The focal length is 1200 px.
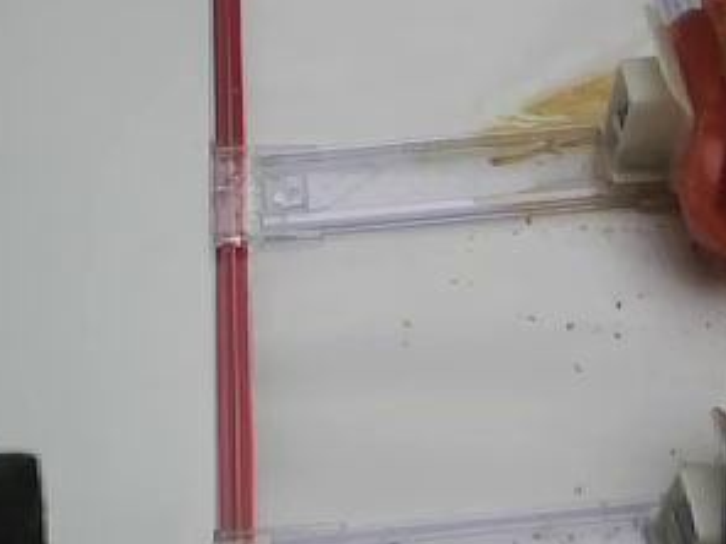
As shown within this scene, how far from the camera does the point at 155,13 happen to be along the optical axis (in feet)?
1.508

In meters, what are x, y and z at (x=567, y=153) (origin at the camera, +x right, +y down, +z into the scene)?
(0.071, -0.041, 0.413)

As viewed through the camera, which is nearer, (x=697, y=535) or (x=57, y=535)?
(x=697, y=535)

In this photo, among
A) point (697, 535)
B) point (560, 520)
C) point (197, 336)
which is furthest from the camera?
point (197, 336)

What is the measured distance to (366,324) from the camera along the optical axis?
1.247 ft

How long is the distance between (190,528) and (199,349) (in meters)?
0.059

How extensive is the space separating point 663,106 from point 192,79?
17.3cm

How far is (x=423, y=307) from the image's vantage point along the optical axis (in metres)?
0.383

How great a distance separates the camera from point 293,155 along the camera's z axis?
41.9 centimetres

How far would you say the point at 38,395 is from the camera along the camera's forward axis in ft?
1.222

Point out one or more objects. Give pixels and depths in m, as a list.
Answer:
- red strip (226, 211): 0.407 m

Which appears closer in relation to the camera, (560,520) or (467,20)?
(560,520)

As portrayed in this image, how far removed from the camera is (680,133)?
37.0 cm

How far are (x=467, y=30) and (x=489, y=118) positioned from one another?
0.142ft

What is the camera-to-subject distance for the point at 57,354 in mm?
380

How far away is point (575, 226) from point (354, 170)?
7.8cm

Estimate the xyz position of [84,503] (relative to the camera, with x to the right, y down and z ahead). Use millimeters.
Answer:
(-81, 67, 352)

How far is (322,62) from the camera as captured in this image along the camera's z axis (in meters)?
0.442
